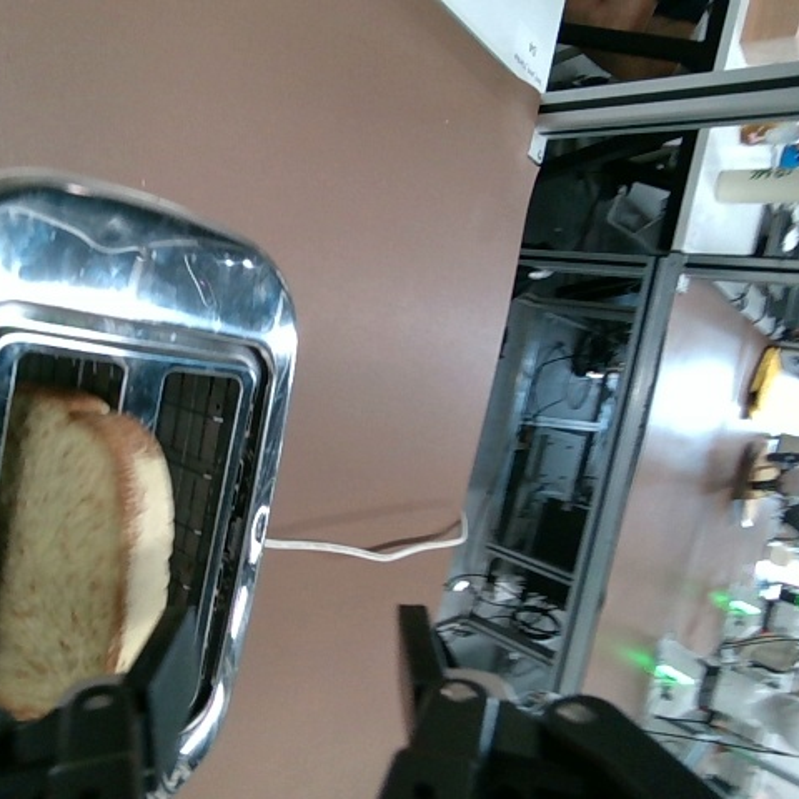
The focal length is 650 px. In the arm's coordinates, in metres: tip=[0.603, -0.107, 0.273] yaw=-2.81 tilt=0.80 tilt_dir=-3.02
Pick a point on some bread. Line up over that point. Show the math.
Bread: pixel (74, 598)
Going straight down, the gripper lands at: (172, 559)
Error right in the image ~ -0.026 m
Error up in the image ~ -0.009 m
Image right, in the arm's axes = (cos(yaw), sin(yaw)) = (cos(-2.81), sin(-2.81)) = (-0.946, -0.326)
Image up, in the arm's axes = (-sin(yaw), cos(yaw)) = (0.326, -0.946)
Move = error right * image right + error up * image up = -0.026 * (-0.946, -0.326) + (-0.009) * (0.326, -0.946) = (0.022, 0.017) m
Target = tip + move = (0.603, -0.107) + (0.022, 0.017) = (0.625, -0.090) m
Length of the move = sqrt(0.022**2 + 0.017**2) = 0.028 m
Lined up before the move (within 0.02 m)? 0.028 >= 0.02, so no
